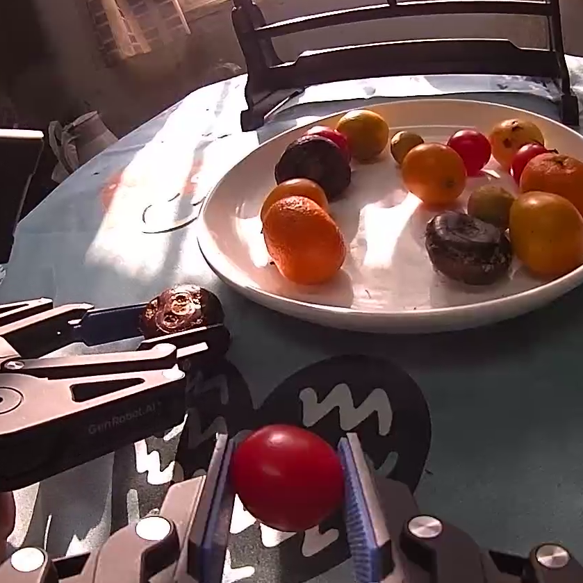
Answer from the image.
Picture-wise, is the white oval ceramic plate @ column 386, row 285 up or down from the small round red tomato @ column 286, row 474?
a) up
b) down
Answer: a)
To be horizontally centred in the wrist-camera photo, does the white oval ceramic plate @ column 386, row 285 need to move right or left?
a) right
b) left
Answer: b)
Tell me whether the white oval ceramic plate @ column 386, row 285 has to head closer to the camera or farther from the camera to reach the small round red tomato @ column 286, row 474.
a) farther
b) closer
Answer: b)
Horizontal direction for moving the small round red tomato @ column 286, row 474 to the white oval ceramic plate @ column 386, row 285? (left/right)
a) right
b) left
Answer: a)
